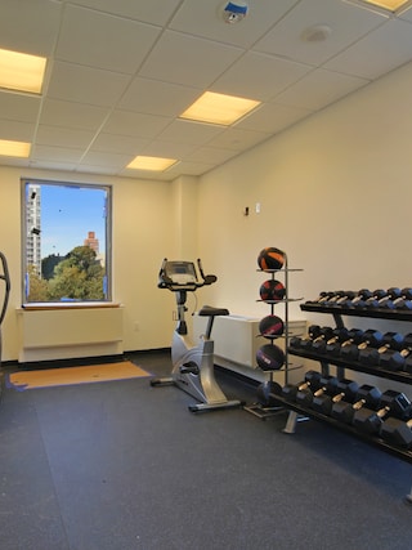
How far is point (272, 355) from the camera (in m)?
3.50
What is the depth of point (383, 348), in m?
2.60
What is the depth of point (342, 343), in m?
2.90
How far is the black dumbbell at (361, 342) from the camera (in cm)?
273.4
